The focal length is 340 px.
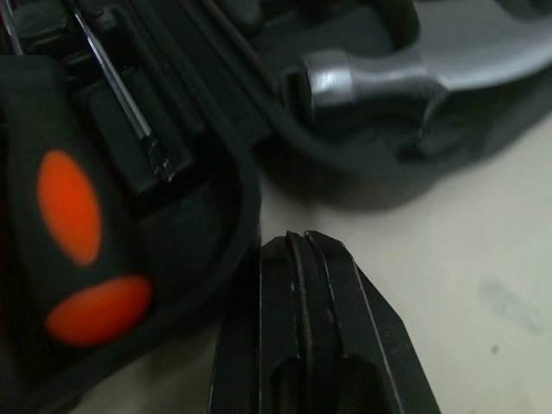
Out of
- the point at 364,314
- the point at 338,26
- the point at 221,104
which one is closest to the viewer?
the point at 364,314

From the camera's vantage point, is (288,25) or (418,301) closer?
(418,301)

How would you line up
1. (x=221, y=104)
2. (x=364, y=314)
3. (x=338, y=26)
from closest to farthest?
(x=364, y=314), (x=221, y=104), (x=338, y=26)

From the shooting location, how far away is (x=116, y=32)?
0.386ft

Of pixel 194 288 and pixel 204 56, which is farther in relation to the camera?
pixel 204 56

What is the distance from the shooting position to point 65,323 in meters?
0.070

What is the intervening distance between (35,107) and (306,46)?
8.4cm

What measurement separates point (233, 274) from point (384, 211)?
0.199 ft

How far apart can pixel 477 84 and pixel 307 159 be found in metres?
0.054

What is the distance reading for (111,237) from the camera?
0.264ft

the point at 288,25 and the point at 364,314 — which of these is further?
the point at 288,25

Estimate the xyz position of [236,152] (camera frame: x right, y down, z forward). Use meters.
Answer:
(-0.009, -0.013, 0.079)

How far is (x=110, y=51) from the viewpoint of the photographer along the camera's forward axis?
11.5 cm

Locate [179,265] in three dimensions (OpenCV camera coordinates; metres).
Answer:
(-0.026, 0.016, 0.095)

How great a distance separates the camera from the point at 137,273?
7.9 cm

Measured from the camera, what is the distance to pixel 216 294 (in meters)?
0.062

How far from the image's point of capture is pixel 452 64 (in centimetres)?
9.3

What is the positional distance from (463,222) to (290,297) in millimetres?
67

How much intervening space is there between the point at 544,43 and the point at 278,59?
7.6 cm

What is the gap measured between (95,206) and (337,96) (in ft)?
0.225

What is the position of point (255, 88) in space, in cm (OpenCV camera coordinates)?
(-0.5, -3.3, 9.1)

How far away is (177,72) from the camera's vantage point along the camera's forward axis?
9.8 centimetres

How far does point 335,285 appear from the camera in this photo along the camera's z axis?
0.067m
